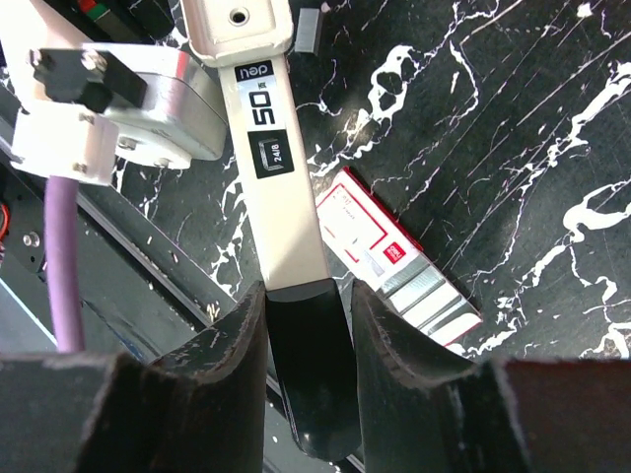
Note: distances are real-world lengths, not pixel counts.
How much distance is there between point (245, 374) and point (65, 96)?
8.5 centimetres

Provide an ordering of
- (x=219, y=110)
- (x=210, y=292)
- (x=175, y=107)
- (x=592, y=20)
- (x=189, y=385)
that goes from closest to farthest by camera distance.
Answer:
(x=189, y=385) → (x=175, y=107) → (x=219, y=110) → (x=592, y=20) → (x=210, y=292)

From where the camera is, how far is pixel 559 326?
0.680 ft

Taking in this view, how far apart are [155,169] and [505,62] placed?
9.68 inches

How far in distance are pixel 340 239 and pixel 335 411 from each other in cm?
12.0

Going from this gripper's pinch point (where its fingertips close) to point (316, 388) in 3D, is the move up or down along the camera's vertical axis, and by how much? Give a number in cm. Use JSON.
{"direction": "down", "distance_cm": 3.0}

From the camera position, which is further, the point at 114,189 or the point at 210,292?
the point at 114,189

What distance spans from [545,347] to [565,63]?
149mm

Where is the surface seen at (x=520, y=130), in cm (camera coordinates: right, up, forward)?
(10.6, 5.8, 20.2)

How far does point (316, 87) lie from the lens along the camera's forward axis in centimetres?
24.0

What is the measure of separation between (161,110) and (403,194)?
152mm

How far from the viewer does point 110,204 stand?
1.077ft

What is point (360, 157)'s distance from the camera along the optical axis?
0.24 meters

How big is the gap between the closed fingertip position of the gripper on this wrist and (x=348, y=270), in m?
0.10

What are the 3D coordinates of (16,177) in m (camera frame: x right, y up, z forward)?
(-0.275, 0.057, 0.346)

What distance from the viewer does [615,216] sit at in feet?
0.63

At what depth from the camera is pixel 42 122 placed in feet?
0.32

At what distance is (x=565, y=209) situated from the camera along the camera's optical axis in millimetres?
199

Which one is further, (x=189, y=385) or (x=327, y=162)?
(x=327, y=162)

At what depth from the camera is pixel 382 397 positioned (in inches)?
3.29

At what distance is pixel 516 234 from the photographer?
0.687ft

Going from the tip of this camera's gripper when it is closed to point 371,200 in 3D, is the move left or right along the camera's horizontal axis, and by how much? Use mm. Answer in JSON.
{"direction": "right", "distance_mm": 32}

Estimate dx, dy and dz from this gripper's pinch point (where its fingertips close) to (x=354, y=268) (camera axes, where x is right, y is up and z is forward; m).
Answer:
(0.023, 0.003, 0.085)

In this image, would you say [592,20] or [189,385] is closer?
[189,385]

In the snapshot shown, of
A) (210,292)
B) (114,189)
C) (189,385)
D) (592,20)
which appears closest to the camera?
(189,385)

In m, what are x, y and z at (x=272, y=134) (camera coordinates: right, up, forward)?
(-0.016, 0.036, 0.130)

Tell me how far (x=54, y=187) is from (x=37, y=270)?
1.048 feet
